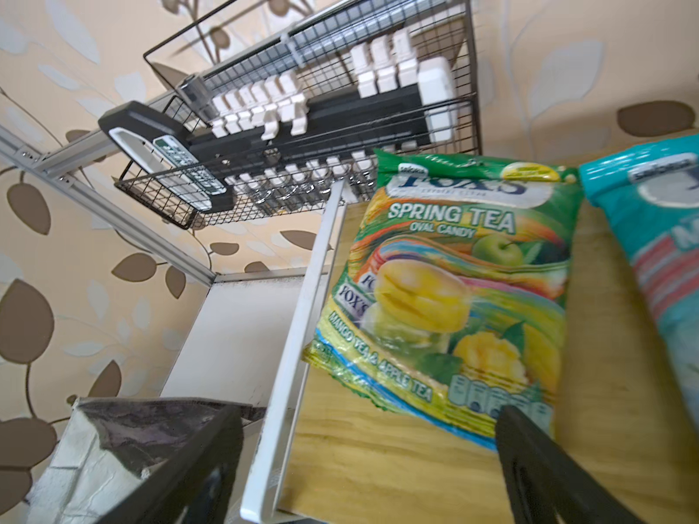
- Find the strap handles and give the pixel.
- I can't see the strap handles here.
- I'd like the distance from the camera to the surface at 510,236. Reply in plain English.
- Roughly 14.0 cm from the viewpoint.
